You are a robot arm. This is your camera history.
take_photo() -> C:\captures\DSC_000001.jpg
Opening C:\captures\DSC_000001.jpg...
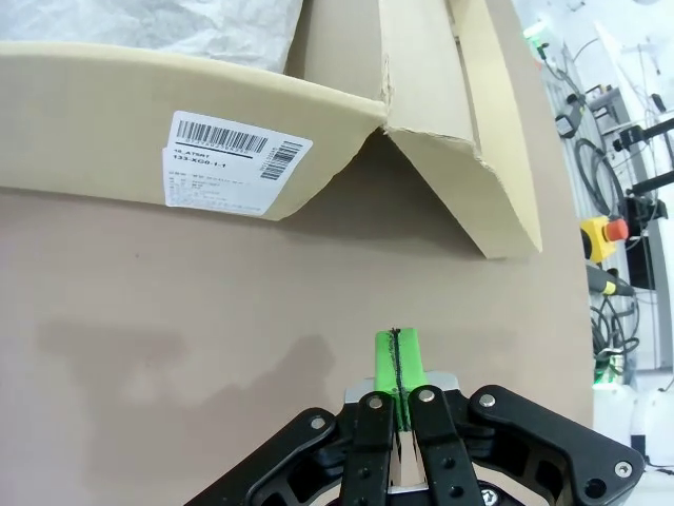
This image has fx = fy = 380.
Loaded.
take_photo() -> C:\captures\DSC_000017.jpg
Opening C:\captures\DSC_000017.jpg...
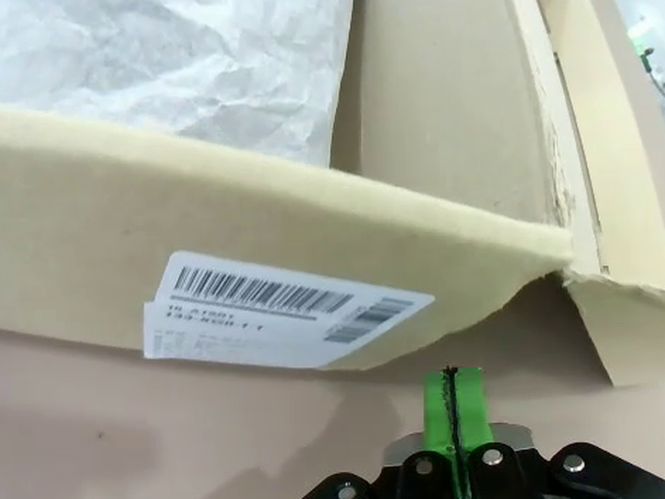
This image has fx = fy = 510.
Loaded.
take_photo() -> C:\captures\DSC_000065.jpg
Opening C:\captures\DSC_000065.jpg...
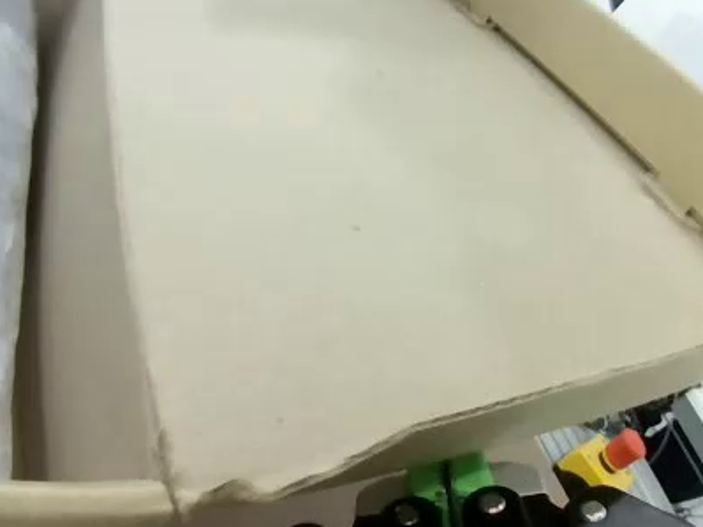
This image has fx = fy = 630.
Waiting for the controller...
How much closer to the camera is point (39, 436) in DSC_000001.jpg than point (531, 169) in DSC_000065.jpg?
4.0 inches
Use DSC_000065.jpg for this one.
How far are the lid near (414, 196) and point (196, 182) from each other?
2.8 inches
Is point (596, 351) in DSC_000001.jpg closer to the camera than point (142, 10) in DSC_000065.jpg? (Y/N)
N
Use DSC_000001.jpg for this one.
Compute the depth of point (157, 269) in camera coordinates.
7.1 inches
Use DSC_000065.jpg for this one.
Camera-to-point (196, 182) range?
6.8 inches
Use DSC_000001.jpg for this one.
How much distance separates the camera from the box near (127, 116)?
4.2 inches
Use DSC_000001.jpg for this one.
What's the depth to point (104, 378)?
6.2 inches
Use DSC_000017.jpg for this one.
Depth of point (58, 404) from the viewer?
5.5 inches
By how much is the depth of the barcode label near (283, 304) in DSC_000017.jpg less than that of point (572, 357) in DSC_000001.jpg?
9.5 inches
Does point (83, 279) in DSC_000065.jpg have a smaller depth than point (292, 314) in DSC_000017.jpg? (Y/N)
N
